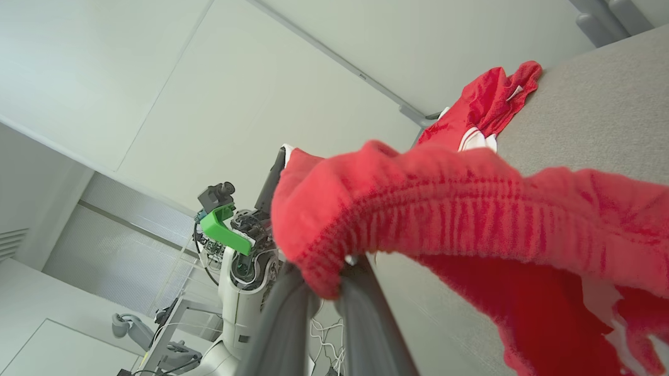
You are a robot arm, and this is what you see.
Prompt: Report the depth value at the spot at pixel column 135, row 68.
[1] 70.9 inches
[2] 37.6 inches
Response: 2

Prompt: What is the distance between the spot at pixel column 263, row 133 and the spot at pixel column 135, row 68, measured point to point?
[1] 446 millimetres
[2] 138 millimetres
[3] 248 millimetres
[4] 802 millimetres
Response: 1

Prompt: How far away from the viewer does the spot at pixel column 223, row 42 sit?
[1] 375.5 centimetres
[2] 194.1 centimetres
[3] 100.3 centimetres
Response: 3

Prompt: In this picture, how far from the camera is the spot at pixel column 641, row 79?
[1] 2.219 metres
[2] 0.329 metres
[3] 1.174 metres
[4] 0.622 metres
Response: 2

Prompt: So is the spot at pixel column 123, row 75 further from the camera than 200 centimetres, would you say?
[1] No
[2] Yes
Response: 1

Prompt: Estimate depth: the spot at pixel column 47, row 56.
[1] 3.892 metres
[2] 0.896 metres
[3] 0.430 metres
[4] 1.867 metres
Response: 2

